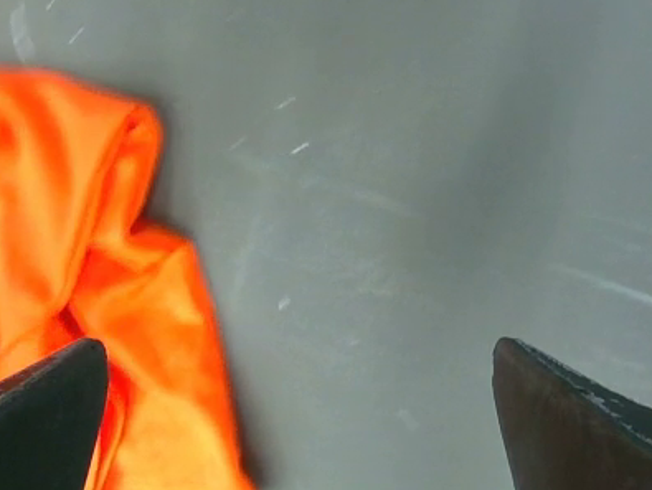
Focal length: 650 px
**Question:** Estimate how far from the lens the spot at pixel column 20, row 210 is. [cm]
**Answer:** about 32cm

**Question:** Estimate how far from the lens the spot at pixel column 537, row 263 is. [cm]
**Answer:** about 26cm

**Question:** Estimate how far from the lens the spot at pixel column 395, row 202 is. [cm]
**Answer:** about 28cm

